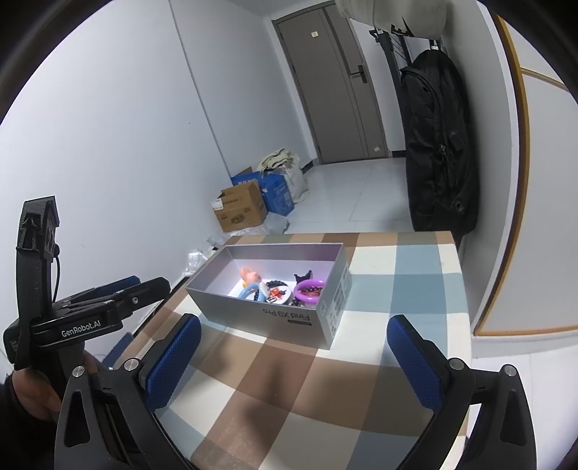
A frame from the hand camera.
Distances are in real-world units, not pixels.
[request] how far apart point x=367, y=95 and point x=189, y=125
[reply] Best guess: 1.80 m.
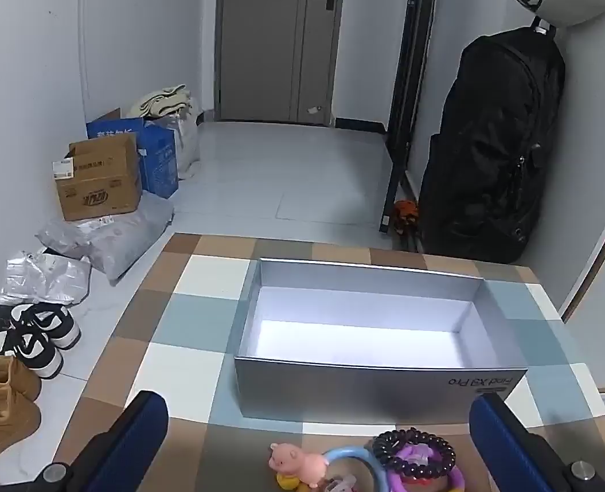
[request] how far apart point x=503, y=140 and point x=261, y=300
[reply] Best guess: 0.42 m.
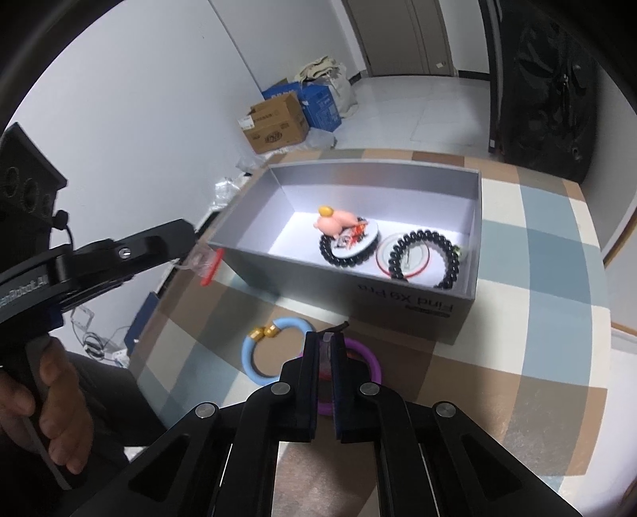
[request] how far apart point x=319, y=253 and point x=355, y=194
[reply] Best guess: 0.06 m.
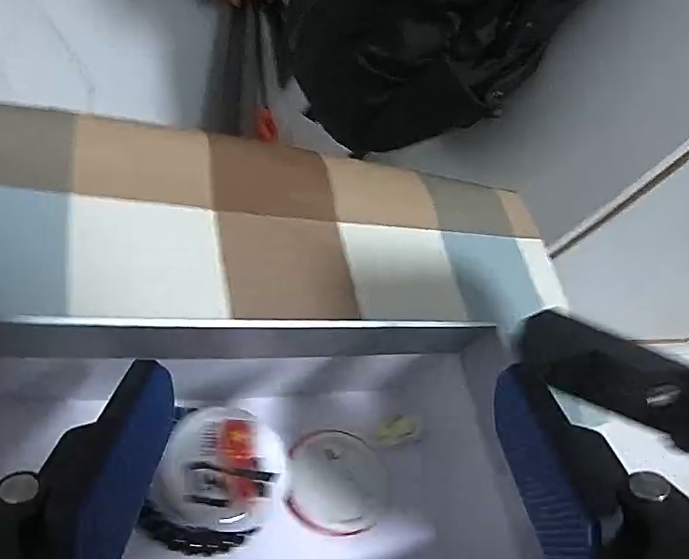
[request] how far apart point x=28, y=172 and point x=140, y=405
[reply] Best guess: 0.15 m.
